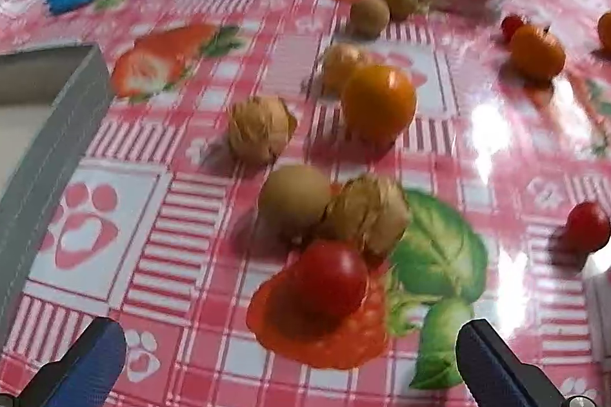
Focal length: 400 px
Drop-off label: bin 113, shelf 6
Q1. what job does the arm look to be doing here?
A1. It looks like it's about to pick up one of the small round items scattered on the cloth.

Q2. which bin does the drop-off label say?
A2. The label says bin 113.

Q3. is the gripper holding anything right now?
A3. No, the jaws are open and nothing is between the tips.

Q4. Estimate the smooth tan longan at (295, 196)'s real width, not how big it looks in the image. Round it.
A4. 1 inch

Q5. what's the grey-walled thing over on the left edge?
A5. A box or tray, partly in view

